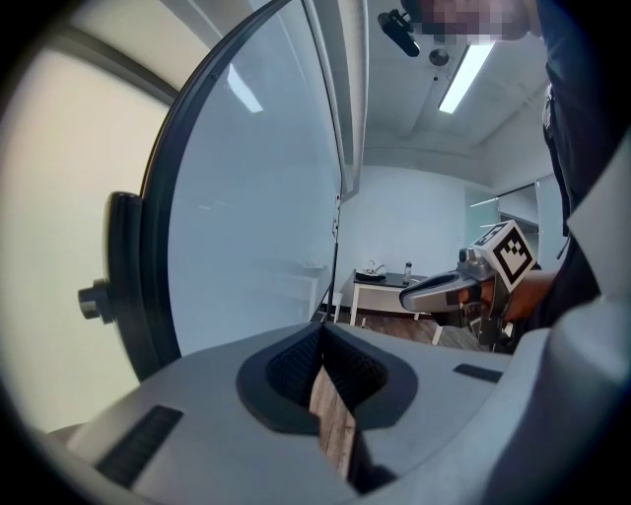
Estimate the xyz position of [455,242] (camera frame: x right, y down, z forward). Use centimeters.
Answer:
(227.1, -13.8, 195.3)

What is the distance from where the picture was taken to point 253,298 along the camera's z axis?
0.622ft

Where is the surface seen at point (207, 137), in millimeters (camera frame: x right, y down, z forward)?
(-91, -94, 89)

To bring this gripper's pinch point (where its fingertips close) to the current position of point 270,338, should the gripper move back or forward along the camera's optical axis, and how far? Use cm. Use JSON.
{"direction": "back", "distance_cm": 3.1}

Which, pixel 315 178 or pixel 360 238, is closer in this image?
pixel 315 178

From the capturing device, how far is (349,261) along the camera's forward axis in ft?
7.604

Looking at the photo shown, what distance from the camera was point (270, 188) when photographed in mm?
203

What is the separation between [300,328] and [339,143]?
3.269 ft

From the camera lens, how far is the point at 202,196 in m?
0.100

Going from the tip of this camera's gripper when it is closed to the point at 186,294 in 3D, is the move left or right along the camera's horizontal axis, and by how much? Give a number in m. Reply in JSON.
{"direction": "left", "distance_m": 0.112}

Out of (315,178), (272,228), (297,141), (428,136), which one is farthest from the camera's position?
(428,136)

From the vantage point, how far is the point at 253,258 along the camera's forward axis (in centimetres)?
18.5

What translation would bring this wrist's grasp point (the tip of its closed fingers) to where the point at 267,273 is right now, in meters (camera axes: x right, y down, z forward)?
(-0.086, -0.017, 0.114)

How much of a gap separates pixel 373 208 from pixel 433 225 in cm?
103.3

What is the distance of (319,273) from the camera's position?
660 millimetres

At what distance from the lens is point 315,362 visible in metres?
0.094

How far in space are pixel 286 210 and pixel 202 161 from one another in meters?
0.179

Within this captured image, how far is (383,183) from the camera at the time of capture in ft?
7.086

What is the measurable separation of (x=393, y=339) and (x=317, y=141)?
1.719ft

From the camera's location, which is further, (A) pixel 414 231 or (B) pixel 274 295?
(A) pixel 414 231

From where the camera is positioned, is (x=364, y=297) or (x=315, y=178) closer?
(x=315, y=178)

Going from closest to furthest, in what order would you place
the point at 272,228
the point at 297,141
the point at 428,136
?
1. the point at 272,228
2. the point at 297,141
3. the point at 428,136

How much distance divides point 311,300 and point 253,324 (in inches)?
14.51

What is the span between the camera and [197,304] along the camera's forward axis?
10.4cm

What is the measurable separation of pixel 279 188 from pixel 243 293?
167 millimetres

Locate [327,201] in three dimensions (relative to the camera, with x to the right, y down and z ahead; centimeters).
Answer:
(4.7, -23.0, 68.0)

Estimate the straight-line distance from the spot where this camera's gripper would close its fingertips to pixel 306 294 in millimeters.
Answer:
370
